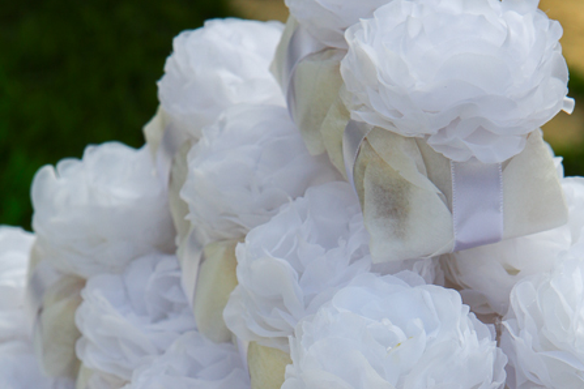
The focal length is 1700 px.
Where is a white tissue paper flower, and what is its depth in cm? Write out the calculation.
Location: (459, 71)
Edge pixels: (341, 63), (566, 78)
Span in the image = √((566 - 341)² + (78 - 63)²) = 225 px
Actual span ≈ 6.4 cm
Distance from the camera = focal length · actual span / span in the image = 1700 · 6.4 / 225 = 48.4 cm
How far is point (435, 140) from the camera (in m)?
0.487
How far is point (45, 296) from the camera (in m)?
0.648
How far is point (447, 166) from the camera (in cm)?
49.3
